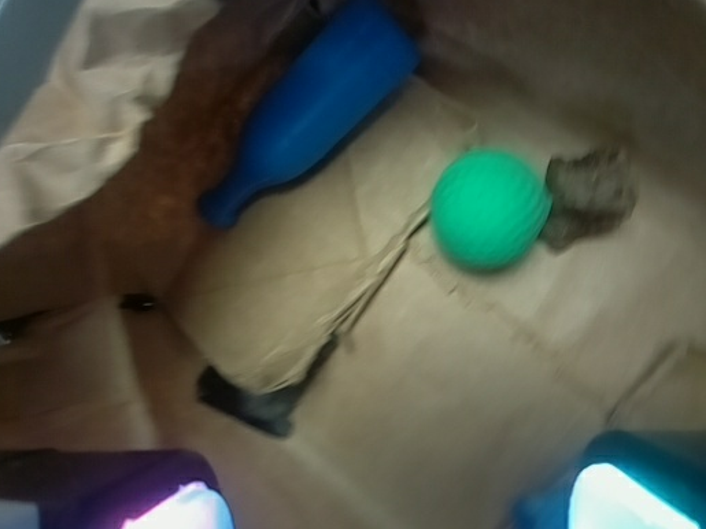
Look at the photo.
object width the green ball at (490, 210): 3.9 cm.
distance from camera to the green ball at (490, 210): 14.2 cm.
